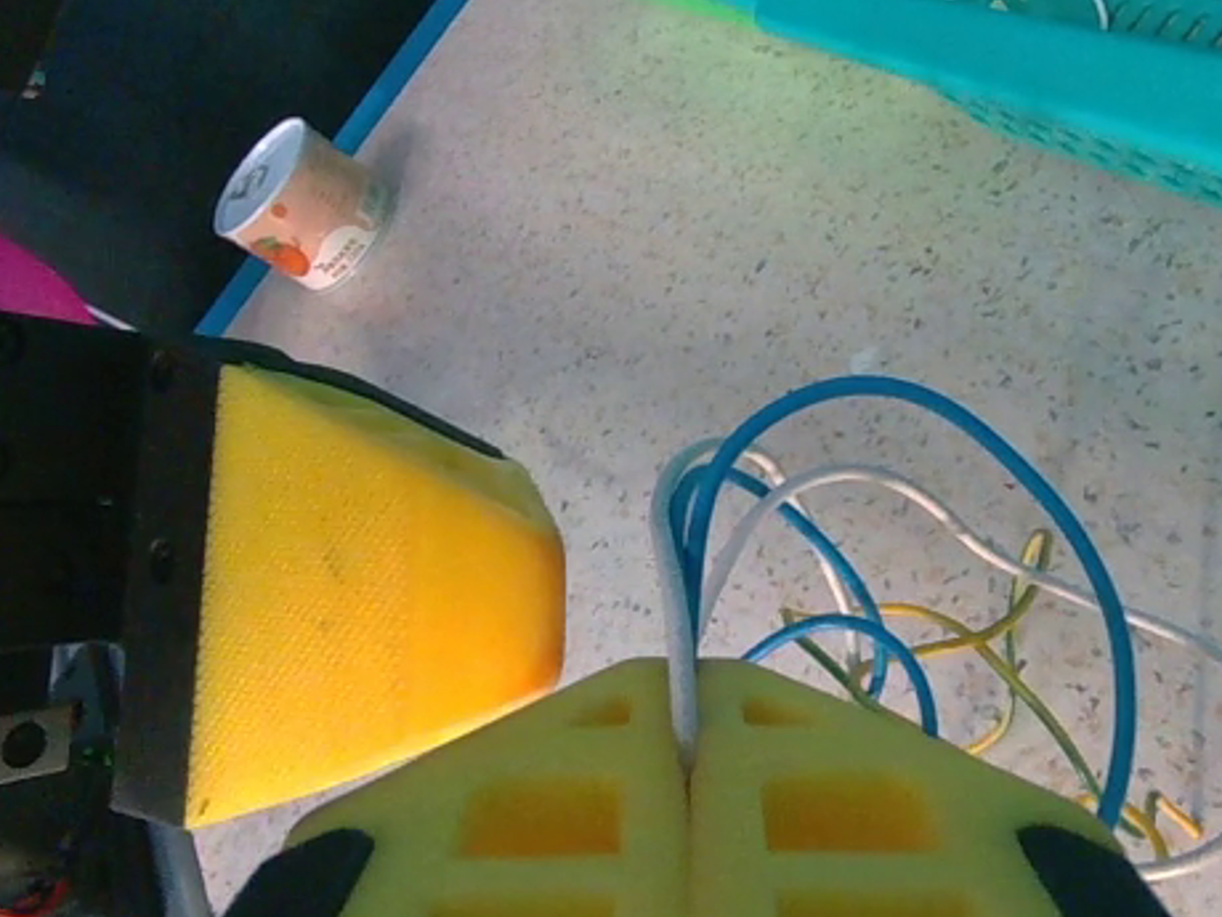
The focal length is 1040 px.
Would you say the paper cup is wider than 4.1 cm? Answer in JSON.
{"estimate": true}
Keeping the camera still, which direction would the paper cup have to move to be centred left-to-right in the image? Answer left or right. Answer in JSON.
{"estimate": "right"}
